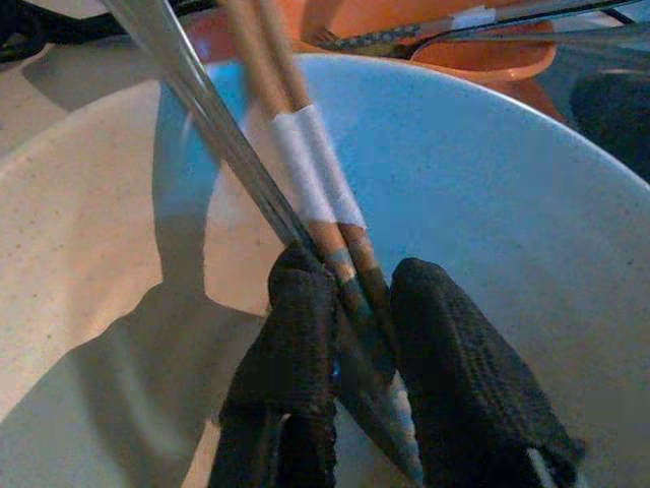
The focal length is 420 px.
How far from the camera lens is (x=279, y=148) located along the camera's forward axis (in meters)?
0.098

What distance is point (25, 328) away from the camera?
93 millimetres

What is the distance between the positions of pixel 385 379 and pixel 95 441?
2.78 inches

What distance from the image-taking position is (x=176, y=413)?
11.2 centimetres

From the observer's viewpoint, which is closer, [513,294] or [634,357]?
[634,357]

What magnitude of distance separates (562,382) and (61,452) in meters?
0.123

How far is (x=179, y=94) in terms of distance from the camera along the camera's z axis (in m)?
0.100

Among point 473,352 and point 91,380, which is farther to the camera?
point 91,380

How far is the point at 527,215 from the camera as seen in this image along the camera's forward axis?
0.114m

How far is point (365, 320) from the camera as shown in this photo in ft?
0.320

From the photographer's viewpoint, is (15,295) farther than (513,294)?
No

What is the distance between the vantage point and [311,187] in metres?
0.097

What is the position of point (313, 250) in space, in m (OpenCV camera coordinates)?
(-0.003, 0.002, 0.100)

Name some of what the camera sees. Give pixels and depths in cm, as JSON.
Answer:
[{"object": "metal utensil handle", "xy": [194, 92], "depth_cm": 9.9}]

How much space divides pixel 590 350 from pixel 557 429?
5.8 cm

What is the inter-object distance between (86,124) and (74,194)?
0.017 metres

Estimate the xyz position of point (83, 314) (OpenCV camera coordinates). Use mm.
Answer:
(-61, 18, 104)

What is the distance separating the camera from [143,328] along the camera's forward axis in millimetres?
114
